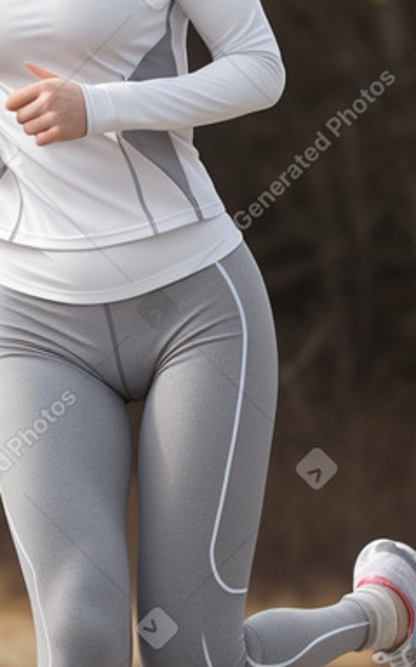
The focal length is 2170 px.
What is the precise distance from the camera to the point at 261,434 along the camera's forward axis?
3566 mm

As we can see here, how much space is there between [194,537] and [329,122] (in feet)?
40.9

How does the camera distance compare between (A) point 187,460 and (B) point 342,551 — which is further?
(B) point 342,551

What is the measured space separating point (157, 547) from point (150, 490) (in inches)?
3.6

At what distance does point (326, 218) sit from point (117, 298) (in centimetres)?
1448

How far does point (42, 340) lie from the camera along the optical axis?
136 inches

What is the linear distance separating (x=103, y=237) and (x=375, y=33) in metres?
14.3

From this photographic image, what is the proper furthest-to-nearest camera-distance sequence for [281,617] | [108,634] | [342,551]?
[342,551] → [281,617] → [108,634]

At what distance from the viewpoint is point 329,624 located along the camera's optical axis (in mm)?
4006

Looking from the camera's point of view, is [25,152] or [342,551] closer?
[25,152]

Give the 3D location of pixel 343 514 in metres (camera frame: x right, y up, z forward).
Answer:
(0.94, -1.26, 15.21)

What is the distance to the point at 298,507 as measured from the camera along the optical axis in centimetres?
1509

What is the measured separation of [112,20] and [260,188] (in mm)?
13896

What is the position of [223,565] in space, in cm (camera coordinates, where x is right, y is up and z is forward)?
(2, -37, 351)

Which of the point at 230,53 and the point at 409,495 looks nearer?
the point at 230,53

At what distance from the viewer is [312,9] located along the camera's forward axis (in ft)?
55.3

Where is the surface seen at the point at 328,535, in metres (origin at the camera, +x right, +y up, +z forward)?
(0.82, -1.38, 15.01)

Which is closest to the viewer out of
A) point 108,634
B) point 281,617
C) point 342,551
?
point 108,634

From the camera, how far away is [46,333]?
3.46 metres

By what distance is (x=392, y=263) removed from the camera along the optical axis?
59.1 ft

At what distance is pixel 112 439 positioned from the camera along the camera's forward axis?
11.3ft

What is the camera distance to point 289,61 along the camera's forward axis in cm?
1672

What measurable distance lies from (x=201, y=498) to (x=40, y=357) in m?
0.34
